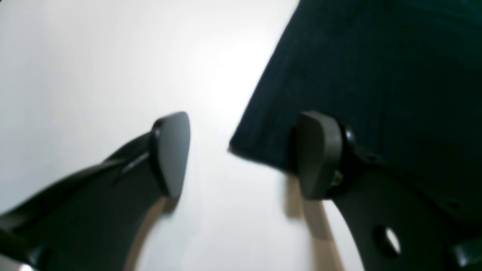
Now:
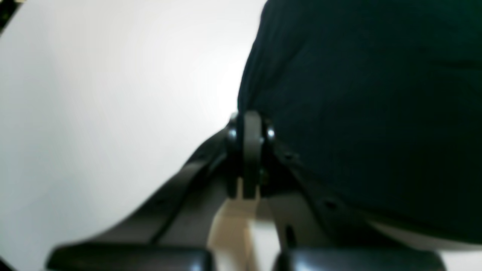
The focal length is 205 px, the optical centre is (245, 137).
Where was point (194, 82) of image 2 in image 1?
[218, 68]
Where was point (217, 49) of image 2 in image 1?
[251, 26]
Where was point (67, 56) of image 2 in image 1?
[58, 21]
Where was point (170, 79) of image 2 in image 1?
[187, 61]
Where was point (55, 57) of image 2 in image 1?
[42, 21]
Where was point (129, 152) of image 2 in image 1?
hidden
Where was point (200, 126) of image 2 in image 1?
[222, 128]
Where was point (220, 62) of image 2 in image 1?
[254, 44]
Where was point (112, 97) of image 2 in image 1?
[110, 78]
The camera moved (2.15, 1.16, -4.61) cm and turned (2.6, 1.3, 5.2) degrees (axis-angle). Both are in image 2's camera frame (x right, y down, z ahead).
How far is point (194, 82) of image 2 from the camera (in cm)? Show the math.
Match in image 1: (218, 68)
Lens distortion: small
Corrected for the turn = (218, 68) rotated by (-2.6, -1.3, -5.2) degrees = (208, 81)
Disparity in x = 208 − 194 = 14 px
Pixels from centre = 208 − 245 = -37 px
Depth = (focal length × move right − pixels from centre × move ahead) ÷ disparity = (205 × 2.15 − (-37) × (-4.61)) ÷ 14 = (440.75 − 170.57) ÷ 14 = 270.18 ÷ 14 = 19.3 cm
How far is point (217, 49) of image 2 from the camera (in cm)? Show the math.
Match in image 1: (251, 26)
Lens distortion: small
Corrected for the turn = (251, 26) rotated by (-2.6, -1.3, -5.2) degrees = (237, 38)
Disparity in x = 237 − 217 = 20 px
Pixels from centre = 237 − 245 = -8 px
Depth = (focal length × move right − pixels from centre × move ahead) ÷ disparity = (205 × 2.15 − (-8) × (-4.61)) ÷ 20 = (440.75 − 36.88) ÷ 20 = 403.87 ÷ 20 = 20.2 cm
